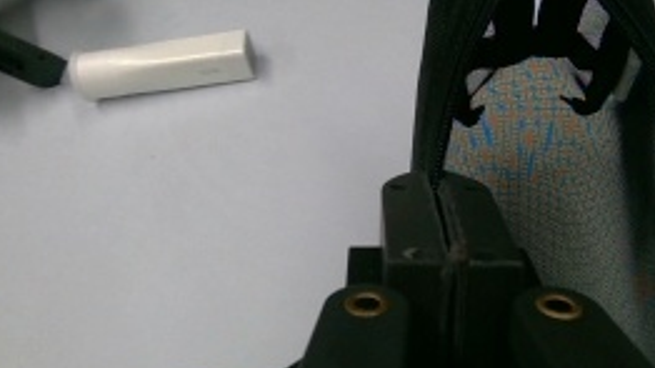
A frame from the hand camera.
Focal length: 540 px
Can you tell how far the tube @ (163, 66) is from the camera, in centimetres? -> about 26.7 cm
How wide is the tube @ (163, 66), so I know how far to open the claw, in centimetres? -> about 2.3 cm
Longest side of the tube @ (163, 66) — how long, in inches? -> about 3.6 in
